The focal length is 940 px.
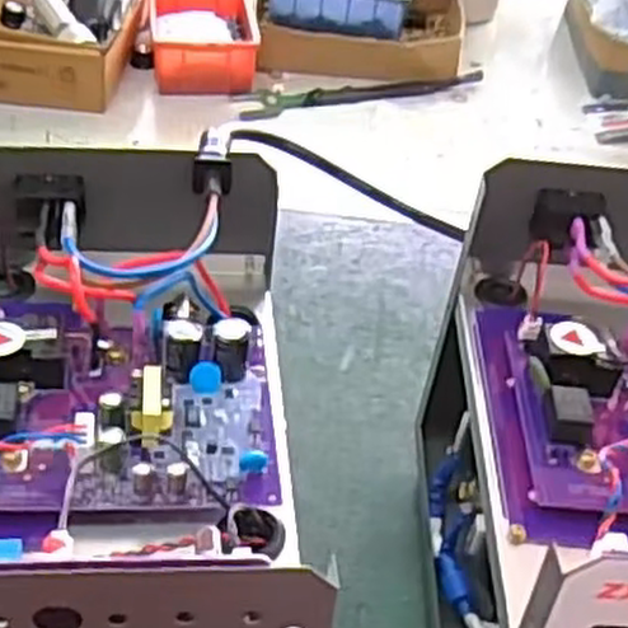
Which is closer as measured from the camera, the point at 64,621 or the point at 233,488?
the point at 64,621

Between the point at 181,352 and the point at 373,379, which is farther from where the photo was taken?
the point at 373,379

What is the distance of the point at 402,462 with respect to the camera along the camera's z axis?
569 millimetres

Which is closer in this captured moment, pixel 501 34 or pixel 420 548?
pixel 420 548

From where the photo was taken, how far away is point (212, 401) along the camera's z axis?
39.2cm

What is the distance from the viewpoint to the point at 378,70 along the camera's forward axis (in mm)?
916

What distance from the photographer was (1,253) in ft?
1.459

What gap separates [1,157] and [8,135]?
41.2cm

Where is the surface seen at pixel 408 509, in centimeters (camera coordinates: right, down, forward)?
(5.4, 11.2, 54.2)

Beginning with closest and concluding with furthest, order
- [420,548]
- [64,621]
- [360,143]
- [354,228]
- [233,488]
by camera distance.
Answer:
[64,621], [233,488], [420,548], [354,228], [360,143]

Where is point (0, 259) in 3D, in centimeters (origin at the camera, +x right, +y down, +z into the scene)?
(-15.0, -2.6, 44.5)

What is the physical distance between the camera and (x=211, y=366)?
394mm

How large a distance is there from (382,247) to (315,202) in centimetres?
7.1

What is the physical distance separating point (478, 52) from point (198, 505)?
2.416 feet

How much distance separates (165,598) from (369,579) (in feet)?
0.794

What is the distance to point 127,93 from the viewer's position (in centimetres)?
87.8

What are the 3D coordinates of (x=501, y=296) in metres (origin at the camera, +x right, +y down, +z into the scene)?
(0.094, -0.008, 0.485)

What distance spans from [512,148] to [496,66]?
0.453 feet

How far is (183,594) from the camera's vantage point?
281 millimetres

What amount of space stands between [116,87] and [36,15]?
0.103 m

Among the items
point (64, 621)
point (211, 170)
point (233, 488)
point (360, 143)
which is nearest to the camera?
point (64, 621)

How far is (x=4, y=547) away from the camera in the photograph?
285 millimetres

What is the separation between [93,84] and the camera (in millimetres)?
823
